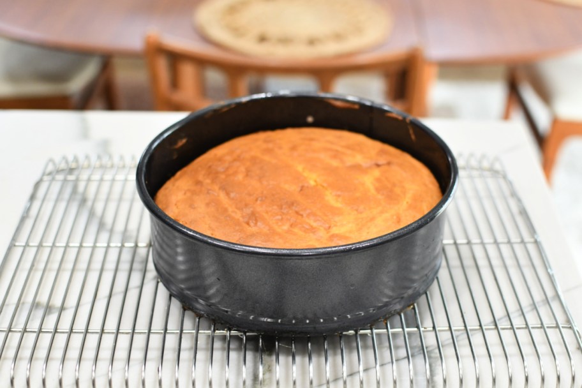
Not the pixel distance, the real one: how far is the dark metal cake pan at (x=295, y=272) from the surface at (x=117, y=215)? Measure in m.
0.284 meters.

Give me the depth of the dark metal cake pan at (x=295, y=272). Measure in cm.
76.8 centimeters.

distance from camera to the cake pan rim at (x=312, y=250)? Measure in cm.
75.3 centimeters.

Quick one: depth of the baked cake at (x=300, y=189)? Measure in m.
0.876 meters.

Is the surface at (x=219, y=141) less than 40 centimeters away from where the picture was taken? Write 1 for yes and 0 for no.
0

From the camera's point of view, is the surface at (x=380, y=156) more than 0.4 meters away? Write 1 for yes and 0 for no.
1

